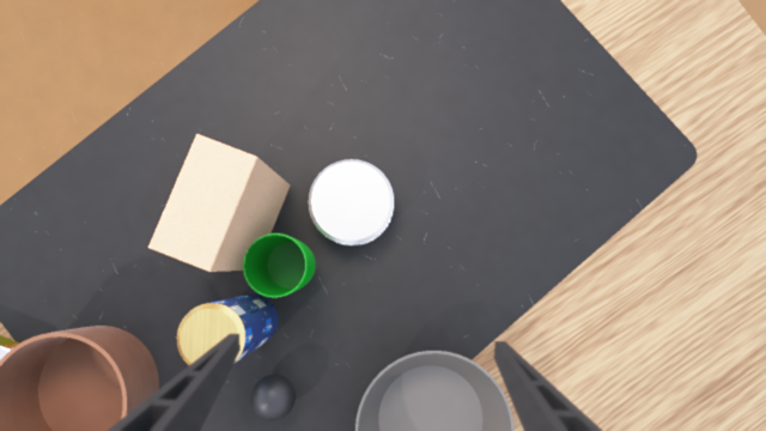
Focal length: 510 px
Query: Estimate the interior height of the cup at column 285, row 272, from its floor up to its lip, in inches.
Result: 3.1
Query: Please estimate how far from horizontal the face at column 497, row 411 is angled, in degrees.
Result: 64
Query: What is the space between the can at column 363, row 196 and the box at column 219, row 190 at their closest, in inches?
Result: 1.1
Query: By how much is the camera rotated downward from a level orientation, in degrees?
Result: 84
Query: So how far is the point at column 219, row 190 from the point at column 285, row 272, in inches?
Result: 6.1
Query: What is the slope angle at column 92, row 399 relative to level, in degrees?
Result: 0
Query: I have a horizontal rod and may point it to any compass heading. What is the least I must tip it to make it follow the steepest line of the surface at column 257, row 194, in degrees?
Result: 90
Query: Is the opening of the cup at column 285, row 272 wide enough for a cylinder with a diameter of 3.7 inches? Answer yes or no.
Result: no
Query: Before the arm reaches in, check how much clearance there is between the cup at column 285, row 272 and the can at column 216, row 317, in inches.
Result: 0.5
